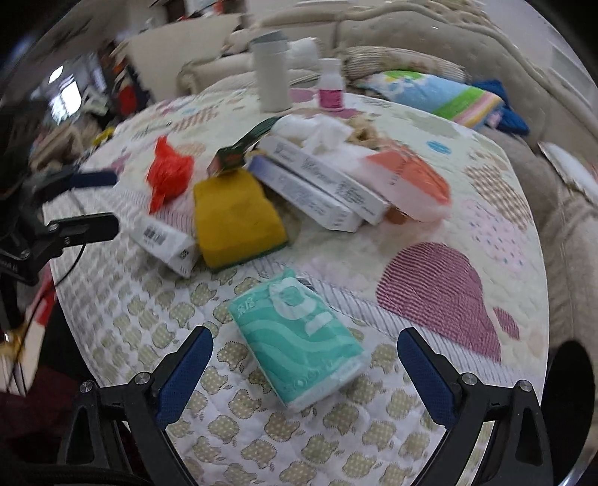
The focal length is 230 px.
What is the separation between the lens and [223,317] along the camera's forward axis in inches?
5.95

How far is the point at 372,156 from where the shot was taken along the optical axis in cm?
16.0

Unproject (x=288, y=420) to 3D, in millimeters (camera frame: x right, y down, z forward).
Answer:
(-7, 89, 112)

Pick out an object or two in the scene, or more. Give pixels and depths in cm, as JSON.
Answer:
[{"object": "teal tissue pack", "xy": [299, 336], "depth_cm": 11.1}, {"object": "sponge", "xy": [235, 220], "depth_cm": 16.3}, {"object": "orange-and-white packet", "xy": [411, 183], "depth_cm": 14.6}]

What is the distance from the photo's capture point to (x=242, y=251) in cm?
16.1

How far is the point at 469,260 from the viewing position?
165 millimetres

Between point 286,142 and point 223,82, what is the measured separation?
1.500 meters

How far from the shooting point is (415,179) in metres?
0.143

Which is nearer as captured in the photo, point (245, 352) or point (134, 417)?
point (134, 417)

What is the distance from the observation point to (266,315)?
4.66 inches

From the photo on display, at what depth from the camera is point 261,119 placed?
0.349 meters

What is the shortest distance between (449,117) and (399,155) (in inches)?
33.99

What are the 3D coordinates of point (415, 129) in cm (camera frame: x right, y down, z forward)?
(19.8, -23.4, 31.2)

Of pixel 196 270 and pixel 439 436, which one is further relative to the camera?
pixel 196 270

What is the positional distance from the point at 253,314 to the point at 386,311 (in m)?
0.088

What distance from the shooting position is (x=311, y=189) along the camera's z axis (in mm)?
165

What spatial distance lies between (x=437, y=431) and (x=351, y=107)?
494mm

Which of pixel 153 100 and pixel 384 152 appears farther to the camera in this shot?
pixel 153 100
